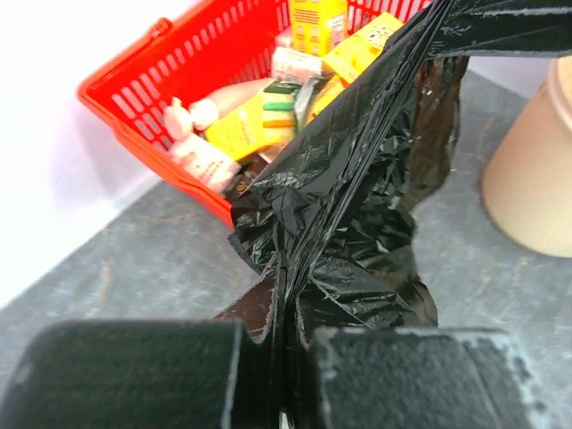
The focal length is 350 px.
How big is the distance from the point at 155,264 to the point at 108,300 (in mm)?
90

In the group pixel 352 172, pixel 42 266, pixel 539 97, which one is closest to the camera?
pixel 352 172

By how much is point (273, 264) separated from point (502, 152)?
49.6cm

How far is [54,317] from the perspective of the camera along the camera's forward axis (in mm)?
546

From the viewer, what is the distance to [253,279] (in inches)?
21.67

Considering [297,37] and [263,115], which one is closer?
[263,115]

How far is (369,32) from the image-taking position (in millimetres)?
508

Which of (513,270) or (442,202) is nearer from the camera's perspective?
(513,270)

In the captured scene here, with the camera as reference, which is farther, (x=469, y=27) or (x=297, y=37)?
(x=297, y=37)

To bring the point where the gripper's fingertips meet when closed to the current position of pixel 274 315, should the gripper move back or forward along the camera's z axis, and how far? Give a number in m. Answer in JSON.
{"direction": "back", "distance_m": 0.066}

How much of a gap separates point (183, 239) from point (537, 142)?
522mm

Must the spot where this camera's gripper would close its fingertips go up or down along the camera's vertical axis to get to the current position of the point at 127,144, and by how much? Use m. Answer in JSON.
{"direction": "up", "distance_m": 0.097}

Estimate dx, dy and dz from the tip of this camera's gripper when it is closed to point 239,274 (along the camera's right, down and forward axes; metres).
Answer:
(-0.081, 0.074, 0.406)

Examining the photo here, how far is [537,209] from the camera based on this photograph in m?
0.457

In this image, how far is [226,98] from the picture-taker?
542 mm

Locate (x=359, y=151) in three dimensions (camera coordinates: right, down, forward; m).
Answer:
(0.027, -0.025, 0.138)

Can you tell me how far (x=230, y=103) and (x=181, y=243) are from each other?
9.54 inches

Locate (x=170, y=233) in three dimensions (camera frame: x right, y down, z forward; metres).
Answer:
(-0.206, 0.031, 0.596)

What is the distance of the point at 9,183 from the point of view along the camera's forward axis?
1.585 feet

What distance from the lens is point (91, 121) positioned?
0.517 metres

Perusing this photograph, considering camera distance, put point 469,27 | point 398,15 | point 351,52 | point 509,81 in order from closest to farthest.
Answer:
point 469,27
point 351,52
point 398,15
point 509,81

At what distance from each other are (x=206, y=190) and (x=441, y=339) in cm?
32.7

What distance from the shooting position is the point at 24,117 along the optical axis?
44.6 centimetres

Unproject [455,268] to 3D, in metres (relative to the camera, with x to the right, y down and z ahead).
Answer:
(0.251, 0.081, 0.534)

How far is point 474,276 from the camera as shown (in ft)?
1.725

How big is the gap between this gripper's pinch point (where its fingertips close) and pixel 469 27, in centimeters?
14.7

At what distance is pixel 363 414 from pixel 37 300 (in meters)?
0.687
